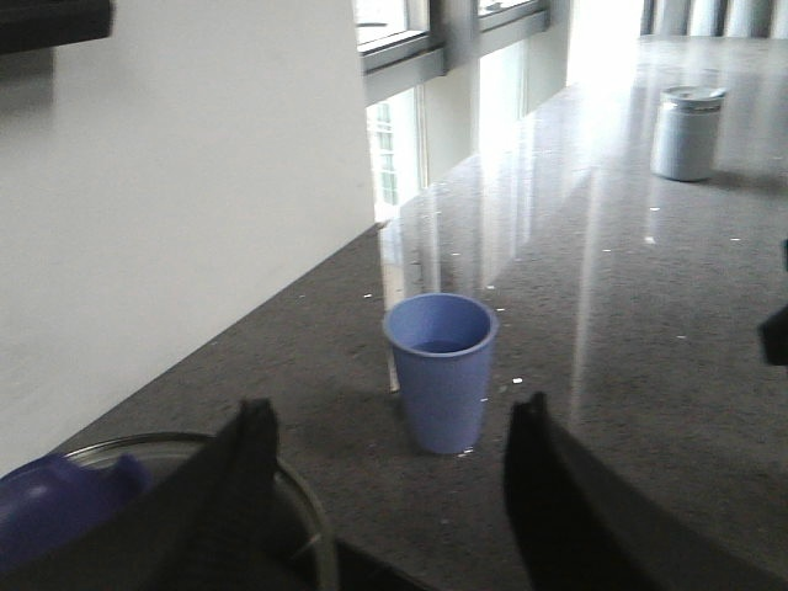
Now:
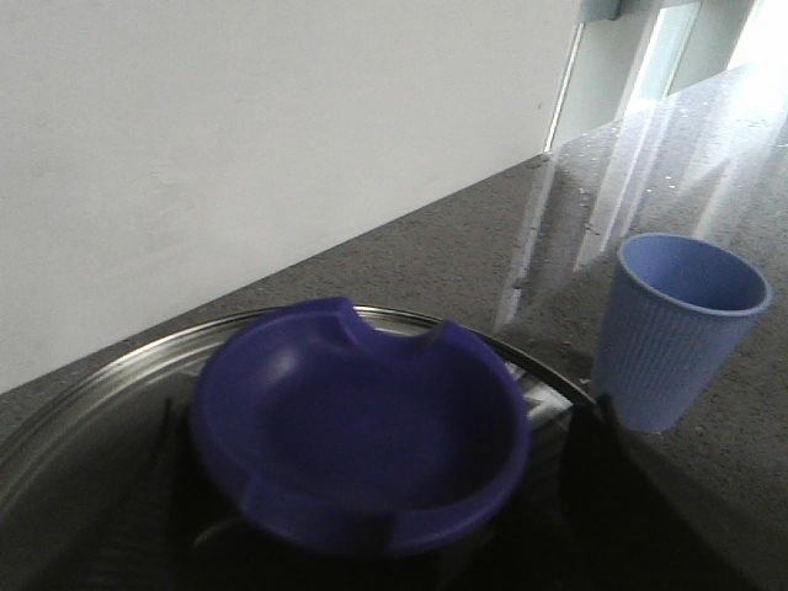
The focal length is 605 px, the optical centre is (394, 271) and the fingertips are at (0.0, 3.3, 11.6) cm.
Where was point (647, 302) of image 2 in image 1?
[407, 358]
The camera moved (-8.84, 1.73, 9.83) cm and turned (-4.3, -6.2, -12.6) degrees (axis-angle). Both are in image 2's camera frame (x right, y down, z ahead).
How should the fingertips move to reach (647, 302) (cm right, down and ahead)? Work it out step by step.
Same point in image 1: (407, 358)
Lens distortion: small
Without the rotation = (407, 358) rotated by (4.3, 6.2, 12.6) degrees = (458, 321)
Parallax in x = 458 − 647 = -189 px
Pixels from centre = 458 − 394 = 64 px
Depth = (focal length × move right − pixels from centre × move ahead) / parallax = (605 × (-8.84) − 64 × 9.83) / (-189) = (-5348.2 − 629.12) / (-189) = -5977.32 / (-189) = 31.6 cm
Right of the camera = (x − centre x) × depth / focal length = (647 − 394) × 31.6 / 605 = 13.2 cm
Down from the camera = (y − centre y) × depth / focal length = (302 − 271) × 31.6 / 605 = 1.6 cm
Offset = (right, down, depth) − fingertips = (13.2, 1.6, 31.6) − (0.0, 3.3, 11.6) = (13.2, -1.7, 20.0) cm
Between the fingers? no
